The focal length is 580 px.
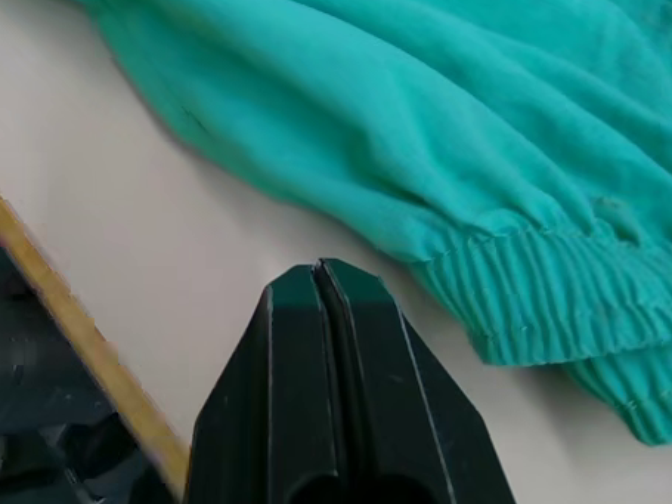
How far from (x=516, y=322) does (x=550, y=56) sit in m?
0.077

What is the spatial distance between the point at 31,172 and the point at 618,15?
168mm

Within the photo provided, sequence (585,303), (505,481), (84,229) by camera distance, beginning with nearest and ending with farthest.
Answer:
(505,481)
(585,303)
(84,229)

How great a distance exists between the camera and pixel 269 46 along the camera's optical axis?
13.0 centimetres

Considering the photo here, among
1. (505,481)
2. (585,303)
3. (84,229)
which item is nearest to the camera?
(505,481)

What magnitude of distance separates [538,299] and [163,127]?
4.21 inches

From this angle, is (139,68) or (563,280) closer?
(563,280)

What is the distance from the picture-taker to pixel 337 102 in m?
0.122

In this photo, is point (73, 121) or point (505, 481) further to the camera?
point (73, 121)

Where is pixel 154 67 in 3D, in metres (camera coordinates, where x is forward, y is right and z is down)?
(0.155, -0.051, -0.052)

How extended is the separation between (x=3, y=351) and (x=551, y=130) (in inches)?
11.86

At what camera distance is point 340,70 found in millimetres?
123

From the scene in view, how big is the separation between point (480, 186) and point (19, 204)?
122 millimetres

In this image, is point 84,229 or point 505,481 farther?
point 84,229

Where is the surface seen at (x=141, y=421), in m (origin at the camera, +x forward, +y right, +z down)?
(0.127, -0.043, 0.038)

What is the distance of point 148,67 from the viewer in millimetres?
156

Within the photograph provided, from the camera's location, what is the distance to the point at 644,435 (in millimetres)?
113

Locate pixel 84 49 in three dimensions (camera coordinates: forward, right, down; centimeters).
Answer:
(17.0, -7.8, -6.3)

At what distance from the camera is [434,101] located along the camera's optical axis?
0.122 metres

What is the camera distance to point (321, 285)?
8.4 centimetres

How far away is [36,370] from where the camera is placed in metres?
0.323

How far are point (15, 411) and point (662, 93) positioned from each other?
0.353m

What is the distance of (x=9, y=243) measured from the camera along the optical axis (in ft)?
0.492
